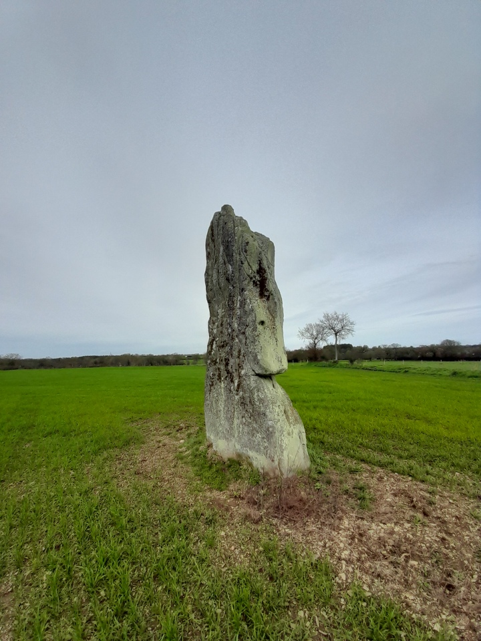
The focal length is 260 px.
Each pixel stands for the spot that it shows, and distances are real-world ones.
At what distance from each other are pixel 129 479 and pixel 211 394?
270 cm

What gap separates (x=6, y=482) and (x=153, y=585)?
221 inches

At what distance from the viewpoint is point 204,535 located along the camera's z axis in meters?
4.20

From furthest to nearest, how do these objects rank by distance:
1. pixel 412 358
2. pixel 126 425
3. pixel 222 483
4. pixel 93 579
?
pixel 412 358 → pixel 126 425 → pixel 222 483 → pixel 93 579

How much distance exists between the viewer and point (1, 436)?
32.6 ft

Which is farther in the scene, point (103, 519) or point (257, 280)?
point (257, 280)

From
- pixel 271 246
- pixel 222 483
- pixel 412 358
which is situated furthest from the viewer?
pixel 412 358

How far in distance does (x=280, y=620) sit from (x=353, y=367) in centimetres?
4497

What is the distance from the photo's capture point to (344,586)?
10.7 feet

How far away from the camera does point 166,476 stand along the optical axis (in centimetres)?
621

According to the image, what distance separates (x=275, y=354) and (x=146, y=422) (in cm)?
802

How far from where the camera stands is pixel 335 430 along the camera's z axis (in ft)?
31.4

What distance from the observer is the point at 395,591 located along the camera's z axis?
3.19 meters

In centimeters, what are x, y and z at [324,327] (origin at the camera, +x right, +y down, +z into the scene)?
(2064, 173, 6366)

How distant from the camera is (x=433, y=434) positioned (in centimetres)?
898

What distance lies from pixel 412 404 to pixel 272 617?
14061 millimetres

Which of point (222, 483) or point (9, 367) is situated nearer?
point (222, 483)

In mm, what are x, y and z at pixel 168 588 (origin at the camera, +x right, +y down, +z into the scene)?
(-921, 3441, 3316)

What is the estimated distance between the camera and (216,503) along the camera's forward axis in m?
5.04

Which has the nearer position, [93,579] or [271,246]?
[93,579]

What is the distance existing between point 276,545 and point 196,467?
3103 millimetres

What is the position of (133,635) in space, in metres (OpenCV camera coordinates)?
(-1.14, 3.39, 2.78)

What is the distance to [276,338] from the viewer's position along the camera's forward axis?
20.5ft
